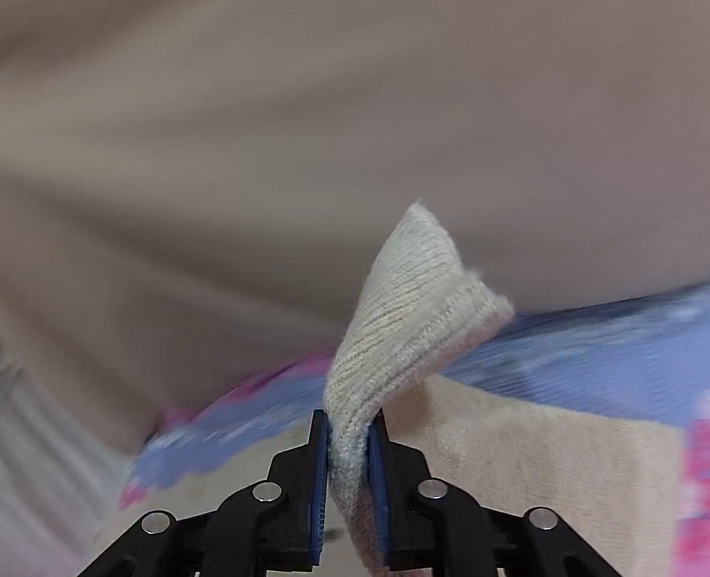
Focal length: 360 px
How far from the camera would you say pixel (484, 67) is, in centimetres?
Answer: about 16.0 centimetres
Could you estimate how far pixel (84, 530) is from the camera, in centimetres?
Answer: about 48.8 centimetres
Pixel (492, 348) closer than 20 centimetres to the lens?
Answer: no
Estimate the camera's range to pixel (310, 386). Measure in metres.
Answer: about 0.534 metres
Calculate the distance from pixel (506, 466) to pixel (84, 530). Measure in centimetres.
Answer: about 84.7 centimetres
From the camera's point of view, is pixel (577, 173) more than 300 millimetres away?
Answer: no
